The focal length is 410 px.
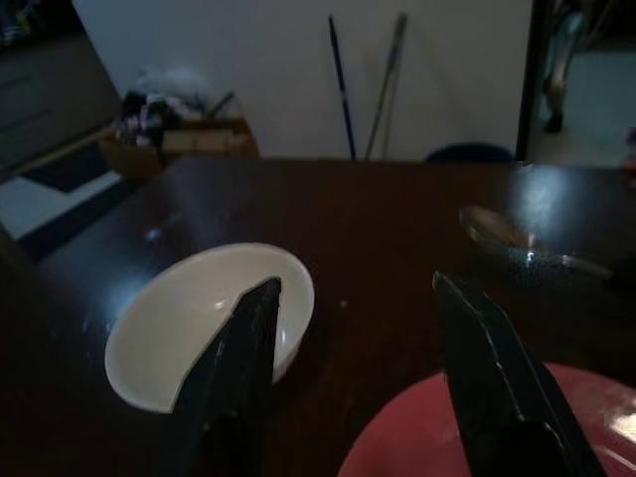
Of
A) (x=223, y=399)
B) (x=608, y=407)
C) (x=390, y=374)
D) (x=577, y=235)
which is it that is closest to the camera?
(x=223, y=399)

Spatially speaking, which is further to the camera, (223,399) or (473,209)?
(473,209)

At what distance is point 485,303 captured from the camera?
87mm

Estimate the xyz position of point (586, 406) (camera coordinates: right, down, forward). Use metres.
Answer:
(0.135, 0.086, 0.205)

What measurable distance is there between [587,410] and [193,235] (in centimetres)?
39.2

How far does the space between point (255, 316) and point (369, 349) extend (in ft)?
0.687

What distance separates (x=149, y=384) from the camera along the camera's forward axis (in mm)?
257

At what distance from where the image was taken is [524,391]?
0.227 ft

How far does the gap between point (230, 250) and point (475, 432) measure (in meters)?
0.271

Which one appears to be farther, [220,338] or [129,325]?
[129,325]

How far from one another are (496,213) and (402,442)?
9.15 inches

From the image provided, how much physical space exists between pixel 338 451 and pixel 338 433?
1.0 centimetres

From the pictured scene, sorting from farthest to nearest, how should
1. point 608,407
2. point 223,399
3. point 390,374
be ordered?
point 390,374 > point 608,407 > point 223,399

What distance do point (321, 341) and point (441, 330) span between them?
20.2cm

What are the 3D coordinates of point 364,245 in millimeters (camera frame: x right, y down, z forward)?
(39, 8, 378)

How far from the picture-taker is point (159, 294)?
1.012 feet

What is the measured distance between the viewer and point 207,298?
1.043 ft

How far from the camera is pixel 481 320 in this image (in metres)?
0.082

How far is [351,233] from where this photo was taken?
39.8 centimetres

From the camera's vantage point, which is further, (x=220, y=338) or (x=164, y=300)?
(x=164, y=300)

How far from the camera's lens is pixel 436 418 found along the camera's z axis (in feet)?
0.727

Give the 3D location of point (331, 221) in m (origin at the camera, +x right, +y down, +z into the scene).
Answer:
(0.010, -0.016, 0.423)

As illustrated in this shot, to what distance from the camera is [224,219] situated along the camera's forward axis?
1.561 feet
